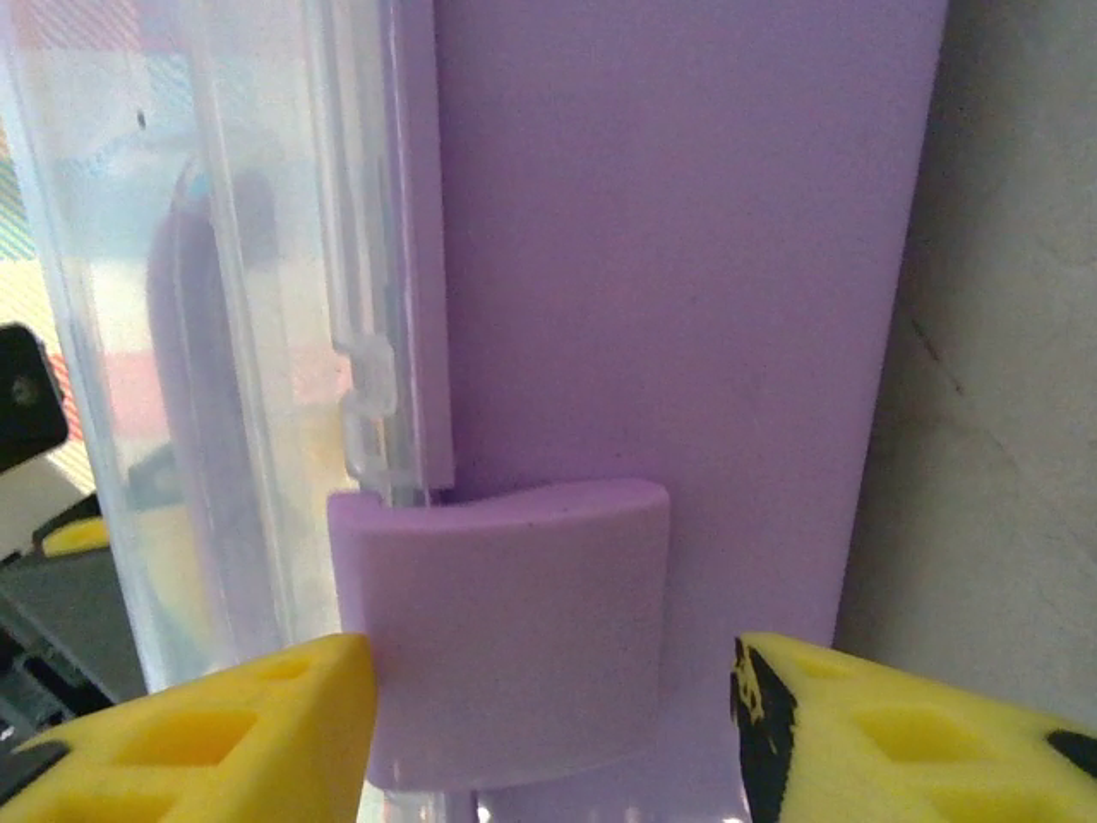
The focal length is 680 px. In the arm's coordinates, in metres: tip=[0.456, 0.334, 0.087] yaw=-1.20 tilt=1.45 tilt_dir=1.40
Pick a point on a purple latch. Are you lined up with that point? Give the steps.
Purple latch: at (501, 626)
Spot straight below the gripper: (551, 667)
Error right in the picture ≈ 0.003 m
Error up in the picture ≈ 0.007 m
Picture right, in the arm's axes = (cos(yaw), sin(yaw)) = (cos(-1.20), sin(-1.20)) = (0.362, -0.932)
Picture up, in the arm's axes = (-sin(yaw), cos(yaw)) = (0.932, 0.362)
Move = error right · picture right + error up · picture up = 0.003 · (0.362, -0.932) + 0.007 · (0.932, 0.362) = (0.008, 0.000) m
Target = tip + move = (0.456, 0.334) + (0.008, 0.000) = (0.464, 0.334) m
Distance to move = √(0.008² + 0.000²) = 0.008 m
Lined up (within 0.02 m)? 0.008 < 0.02, so yes
